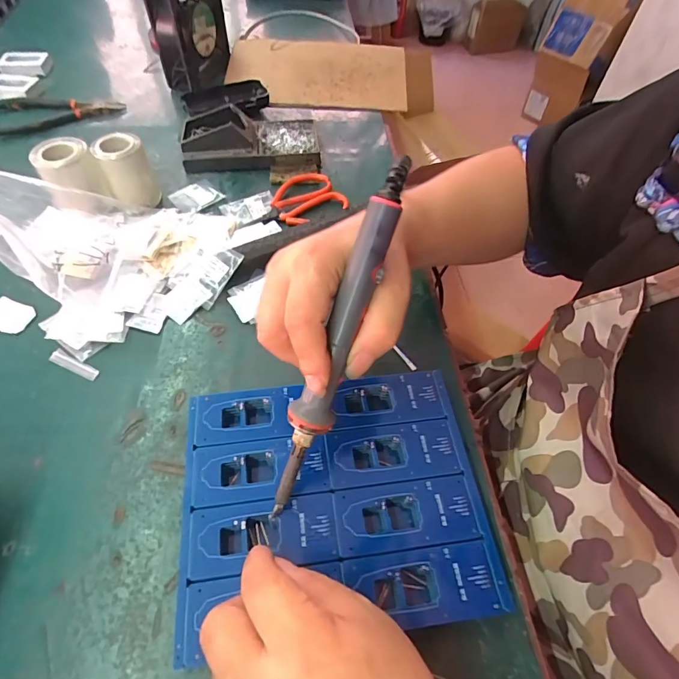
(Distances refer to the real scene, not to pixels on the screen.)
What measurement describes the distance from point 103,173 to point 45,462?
27.9cm

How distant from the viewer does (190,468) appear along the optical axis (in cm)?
28.9

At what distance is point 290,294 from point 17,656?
0.845ft

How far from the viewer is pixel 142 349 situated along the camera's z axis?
363 millimetres

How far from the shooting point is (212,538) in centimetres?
26.5

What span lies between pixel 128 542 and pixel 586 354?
1.083 ft

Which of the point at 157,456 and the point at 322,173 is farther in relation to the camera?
the point at 322,173

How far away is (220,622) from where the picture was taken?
7.97 inches

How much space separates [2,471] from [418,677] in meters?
0.298

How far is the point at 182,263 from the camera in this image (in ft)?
1.316

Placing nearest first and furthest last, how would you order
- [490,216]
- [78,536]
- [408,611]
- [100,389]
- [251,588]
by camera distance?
[251,588]
[408,611]
[78,536]
[100,389]
[490,216]

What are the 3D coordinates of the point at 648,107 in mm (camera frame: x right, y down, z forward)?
(193, -145, 266)

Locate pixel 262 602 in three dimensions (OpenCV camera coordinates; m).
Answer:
(-0.035, 0.121, 0.196)

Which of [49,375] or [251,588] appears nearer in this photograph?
[251,588]

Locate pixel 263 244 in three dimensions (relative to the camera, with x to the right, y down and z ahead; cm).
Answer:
(-7.3, -9.1, 41.0)

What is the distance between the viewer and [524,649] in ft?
0.836

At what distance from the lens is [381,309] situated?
9.41 inches

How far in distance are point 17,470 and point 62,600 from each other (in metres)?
0.096

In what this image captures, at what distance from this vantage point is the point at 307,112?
575 millimetres

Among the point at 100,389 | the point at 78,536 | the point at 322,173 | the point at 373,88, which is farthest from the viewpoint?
the point at 373,88

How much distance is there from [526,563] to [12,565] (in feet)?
1.151

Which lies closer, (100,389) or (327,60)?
(100,389)

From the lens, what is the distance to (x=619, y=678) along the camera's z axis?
22.5cm
